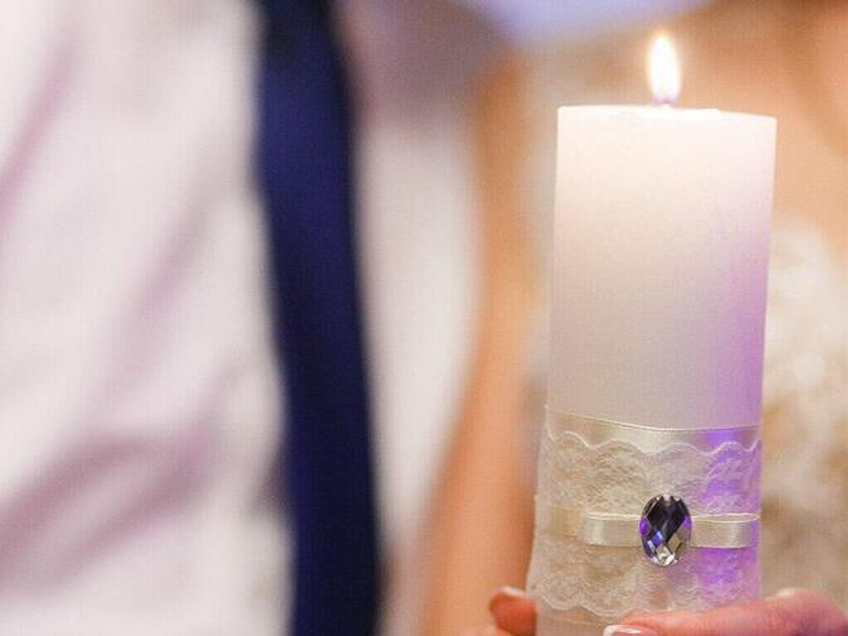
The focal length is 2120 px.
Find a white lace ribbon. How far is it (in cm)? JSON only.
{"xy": [612, 516], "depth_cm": 55.7}
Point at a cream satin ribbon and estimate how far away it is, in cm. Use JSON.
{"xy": [631, 521], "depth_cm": 55.7}
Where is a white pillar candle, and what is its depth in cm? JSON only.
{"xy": [648, 338], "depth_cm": 54.7}
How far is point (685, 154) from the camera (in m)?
0.536
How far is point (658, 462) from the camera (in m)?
0.549
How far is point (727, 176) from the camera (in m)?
0.541
